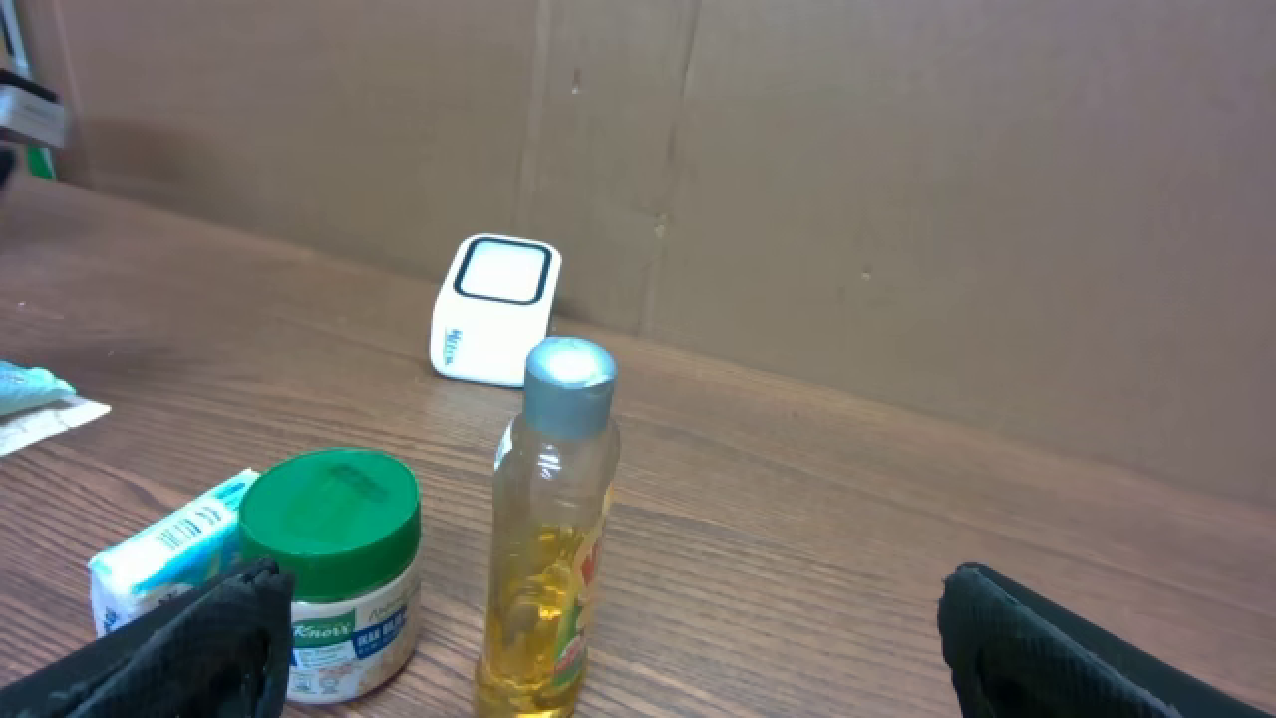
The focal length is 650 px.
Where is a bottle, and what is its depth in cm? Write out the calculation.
Pixel: (561, 445)
Edges: (496, 522), (598, 538)
Size in pixels = sqrt((598 - 496)^2 + (538 - 522)^2) = 103 px
True size: about 3.7 cm
Depth = focal length * true size / size in pixels = 650 * 3.7 / 103 = 23.3 cm
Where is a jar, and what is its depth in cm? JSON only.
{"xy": [329, 511], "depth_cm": 24.6}
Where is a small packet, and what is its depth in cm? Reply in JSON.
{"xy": [184, 549], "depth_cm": 25.9}
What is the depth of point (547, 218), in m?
0.65
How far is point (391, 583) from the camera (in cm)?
24.9
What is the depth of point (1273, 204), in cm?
47.4
